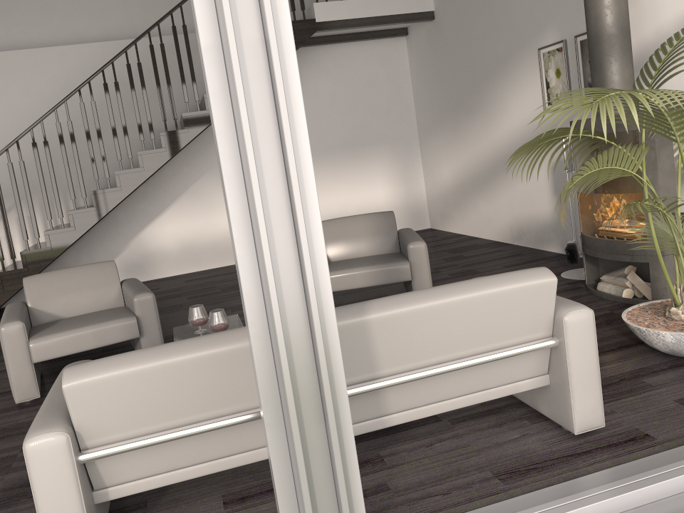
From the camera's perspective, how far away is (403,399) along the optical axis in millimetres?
2439

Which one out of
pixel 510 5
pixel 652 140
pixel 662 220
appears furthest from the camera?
pixel 510 5

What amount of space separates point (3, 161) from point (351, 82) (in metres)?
4.46

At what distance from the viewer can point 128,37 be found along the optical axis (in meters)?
8.57

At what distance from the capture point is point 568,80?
5.41 meters

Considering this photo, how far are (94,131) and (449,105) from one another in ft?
14.4

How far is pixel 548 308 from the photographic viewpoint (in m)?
2.47

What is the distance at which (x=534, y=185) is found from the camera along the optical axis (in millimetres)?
6280

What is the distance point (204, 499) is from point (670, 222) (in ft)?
8.30

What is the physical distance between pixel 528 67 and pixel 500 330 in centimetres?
427

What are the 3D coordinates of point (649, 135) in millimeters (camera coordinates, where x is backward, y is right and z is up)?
(-3813, 1858, 735)

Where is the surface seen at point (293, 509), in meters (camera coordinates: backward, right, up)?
(-1.82, -0.14, -0.72)

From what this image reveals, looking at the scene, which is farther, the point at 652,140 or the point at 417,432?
the point at 652,140

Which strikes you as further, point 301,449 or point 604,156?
point 604,156

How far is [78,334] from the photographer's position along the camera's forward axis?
395cm

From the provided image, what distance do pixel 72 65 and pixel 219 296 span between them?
3571 millimetres

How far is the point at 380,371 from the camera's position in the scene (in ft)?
7.71

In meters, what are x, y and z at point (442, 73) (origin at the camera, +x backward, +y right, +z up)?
(-7.74, 1.24, 2.27)

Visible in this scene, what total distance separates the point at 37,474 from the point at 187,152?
6427mm

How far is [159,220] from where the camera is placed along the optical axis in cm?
802

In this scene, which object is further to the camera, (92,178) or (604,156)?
(92,178)

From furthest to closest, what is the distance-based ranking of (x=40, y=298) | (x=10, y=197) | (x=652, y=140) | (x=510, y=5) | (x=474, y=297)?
(x=10, y=197)
(x=510, y=5)
(x=40, y=298)
(x=652, y=140)
(x=474, y=297)

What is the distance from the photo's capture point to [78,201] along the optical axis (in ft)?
25.4
